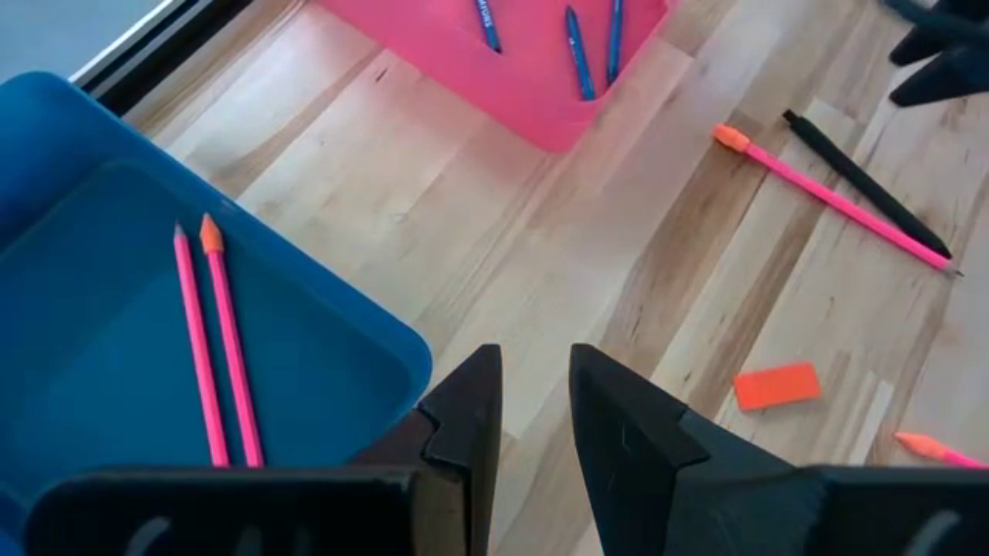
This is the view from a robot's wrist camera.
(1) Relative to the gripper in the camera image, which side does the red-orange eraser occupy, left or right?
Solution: Right
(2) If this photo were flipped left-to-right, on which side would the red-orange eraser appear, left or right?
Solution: Left
